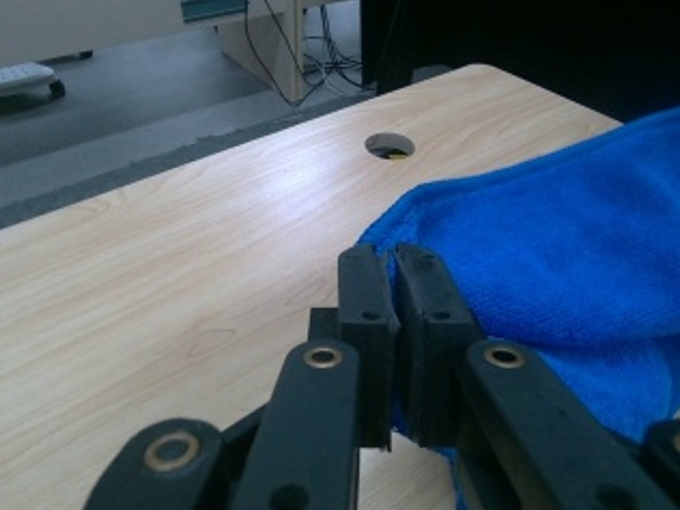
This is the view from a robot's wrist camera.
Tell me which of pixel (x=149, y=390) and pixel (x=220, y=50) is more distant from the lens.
pixel (x=220, y=50)
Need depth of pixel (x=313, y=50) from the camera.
approx. 196.0 cm
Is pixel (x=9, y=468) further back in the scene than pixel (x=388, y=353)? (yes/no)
yes
